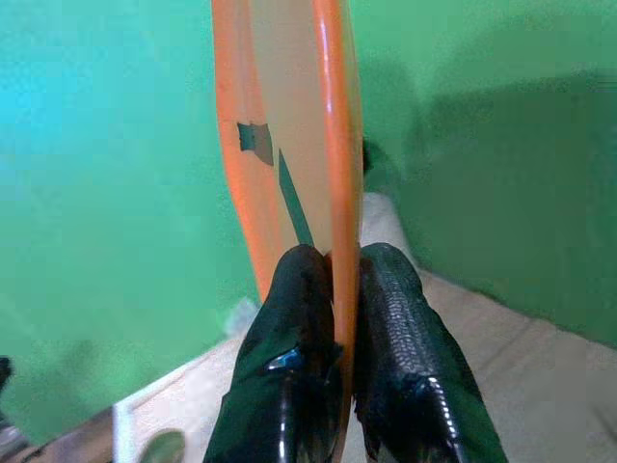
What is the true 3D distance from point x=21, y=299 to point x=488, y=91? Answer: It's about 17.9 in.
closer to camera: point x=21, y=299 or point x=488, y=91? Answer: Point x=488, y=91 is in front.
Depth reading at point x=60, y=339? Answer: It's about 16.1 in away.
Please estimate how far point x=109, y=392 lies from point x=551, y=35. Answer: I get 19.8 in.
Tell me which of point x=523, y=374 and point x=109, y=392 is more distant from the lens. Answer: That would be point x=109, y=392.
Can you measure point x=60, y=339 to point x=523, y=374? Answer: Close to 17.2 in.
